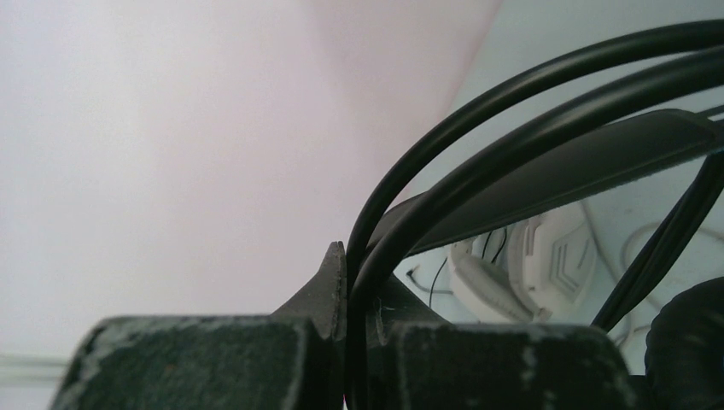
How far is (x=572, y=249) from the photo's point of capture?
36.9 centimetres

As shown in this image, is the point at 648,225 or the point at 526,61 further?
the point at 526,61

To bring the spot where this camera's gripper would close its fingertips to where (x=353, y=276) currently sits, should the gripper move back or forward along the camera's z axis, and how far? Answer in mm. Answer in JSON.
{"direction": "back", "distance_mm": 41}

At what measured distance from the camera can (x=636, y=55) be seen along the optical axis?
0.085m

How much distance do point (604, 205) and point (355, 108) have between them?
0.403 m

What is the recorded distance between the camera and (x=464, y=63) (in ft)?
2.250

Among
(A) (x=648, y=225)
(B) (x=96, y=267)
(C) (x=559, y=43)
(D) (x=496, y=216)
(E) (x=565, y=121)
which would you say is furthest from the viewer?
(B) (x=96, y=267)

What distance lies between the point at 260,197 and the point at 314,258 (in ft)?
0.546

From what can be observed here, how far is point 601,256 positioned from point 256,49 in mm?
532

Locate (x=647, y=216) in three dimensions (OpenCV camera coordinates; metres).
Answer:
(0.295, 0.011, 0.379)

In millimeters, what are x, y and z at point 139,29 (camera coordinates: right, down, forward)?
(-301, -235, 485)

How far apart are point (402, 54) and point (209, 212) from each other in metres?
0.423

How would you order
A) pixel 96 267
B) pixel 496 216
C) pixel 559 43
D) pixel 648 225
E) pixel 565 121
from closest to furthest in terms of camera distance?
pixel 565 121, pixel 496 216, pixel 648 225, pixel 559 43, pixel 96 267

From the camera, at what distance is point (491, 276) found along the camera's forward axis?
0.422 metres

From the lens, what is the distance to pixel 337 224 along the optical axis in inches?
27.96

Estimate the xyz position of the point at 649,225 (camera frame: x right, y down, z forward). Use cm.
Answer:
(29.4, 2.0, 37.5)

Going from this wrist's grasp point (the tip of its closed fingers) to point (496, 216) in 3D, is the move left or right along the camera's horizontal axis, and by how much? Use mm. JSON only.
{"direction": "right", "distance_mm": 37}

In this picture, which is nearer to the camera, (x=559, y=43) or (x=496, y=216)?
(x=496, y=216)

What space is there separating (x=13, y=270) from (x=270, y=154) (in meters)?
0.407

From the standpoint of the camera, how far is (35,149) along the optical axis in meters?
0.491

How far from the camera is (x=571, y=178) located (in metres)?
0.091

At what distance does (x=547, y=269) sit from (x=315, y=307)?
0.341 metres

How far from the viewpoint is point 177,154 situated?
556mm

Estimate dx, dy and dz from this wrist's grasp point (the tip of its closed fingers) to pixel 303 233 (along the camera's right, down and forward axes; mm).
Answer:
(-112, 34, 541)

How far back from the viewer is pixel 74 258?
21.87 inches

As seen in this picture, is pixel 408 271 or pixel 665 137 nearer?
pixel 665 137

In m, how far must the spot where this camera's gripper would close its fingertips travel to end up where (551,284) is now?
0.287
